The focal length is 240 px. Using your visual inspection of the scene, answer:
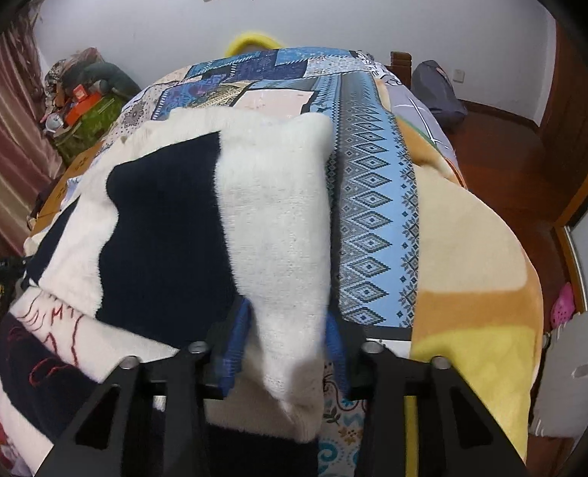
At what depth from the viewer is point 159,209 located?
13.2cm

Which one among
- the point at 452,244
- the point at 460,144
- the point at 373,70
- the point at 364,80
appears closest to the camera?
the point at 452,244

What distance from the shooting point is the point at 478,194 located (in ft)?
2.615

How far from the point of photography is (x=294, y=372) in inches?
3.77

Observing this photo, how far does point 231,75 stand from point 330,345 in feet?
2.068

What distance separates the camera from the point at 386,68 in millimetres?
583

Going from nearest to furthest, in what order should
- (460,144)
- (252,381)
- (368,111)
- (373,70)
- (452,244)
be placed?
(252,381) < (452,244) < (368,111) < (373,70) < (460,144)

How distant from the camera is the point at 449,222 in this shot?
0.129 meters

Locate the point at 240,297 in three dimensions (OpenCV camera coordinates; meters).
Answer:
(-0.026, 0.029, 0.111)

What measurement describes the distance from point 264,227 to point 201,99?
28.9 centimetres

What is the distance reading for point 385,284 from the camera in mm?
125

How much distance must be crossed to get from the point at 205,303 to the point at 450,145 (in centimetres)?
38.0

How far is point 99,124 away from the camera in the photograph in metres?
0.976

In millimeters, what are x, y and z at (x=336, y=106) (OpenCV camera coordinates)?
(40, -121, 191)

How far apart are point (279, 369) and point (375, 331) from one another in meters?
0.057

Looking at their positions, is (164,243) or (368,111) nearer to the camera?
(164,243)

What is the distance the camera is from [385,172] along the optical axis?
147mm

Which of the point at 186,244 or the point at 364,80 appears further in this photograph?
the point at 364,80

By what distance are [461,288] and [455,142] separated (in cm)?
127.5

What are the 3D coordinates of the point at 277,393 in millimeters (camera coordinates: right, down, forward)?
(-7, 74, 94)

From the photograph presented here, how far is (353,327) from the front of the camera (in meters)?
0.090

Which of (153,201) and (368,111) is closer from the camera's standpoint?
(153,201)

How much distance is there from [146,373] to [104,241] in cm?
12.7
